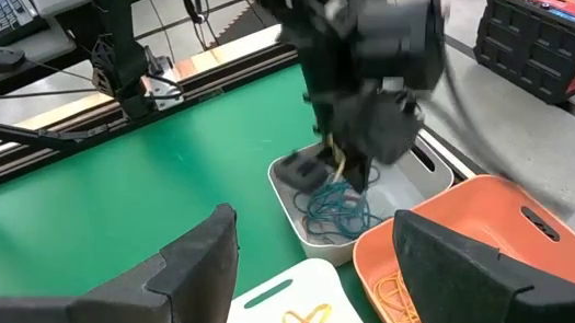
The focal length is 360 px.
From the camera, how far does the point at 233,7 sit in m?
2.470

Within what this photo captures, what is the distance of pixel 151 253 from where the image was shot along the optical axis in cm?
48.8

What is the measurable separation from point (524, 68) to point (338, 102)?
1.799 meters

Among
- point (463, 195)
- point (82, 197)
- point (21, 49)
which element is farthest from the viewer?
point (21, 49)

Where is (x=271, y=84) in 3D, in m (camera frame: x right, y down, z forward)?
(-0.033, -0.152, 0.704)

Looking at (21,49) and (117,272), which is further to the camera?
(21,49)

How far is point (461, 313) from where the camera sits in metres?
0.073

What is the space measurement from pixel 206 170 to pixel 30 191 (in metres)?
0.316

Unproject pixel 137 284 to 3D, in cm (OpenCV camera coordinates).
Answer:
(-2.6, 2.1, 6.1)

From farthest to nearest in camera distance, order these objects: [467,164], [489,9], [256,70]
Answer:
[489,9] → [256,70] → [467,164]

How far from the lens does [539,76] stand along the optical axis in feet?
5.471

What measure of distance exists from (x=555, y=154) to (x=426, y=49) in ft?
5.297

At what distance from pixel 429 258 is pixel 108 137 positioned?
2.248 ft

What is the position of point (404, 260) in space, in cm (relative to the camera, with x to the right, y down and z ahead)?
(3.2, 2.7, 9.8)

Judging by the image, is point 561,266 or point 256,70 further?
point 256,70

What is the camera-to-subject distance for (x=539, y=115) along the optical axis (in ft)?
5.441

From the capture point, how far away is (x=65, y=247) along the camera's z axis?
0.514m

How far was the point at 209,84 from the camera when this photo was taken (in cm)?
70.8

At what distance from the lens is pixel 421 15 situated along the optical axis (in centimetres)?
27.1

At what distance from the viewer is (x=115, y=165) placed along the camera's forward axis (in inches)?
24.19

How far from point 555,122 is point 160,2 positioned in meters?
2.631

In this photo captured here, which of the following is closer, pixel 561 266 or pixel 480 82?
pixel 561 266

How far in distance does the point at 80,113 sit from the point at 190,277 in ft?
2.520
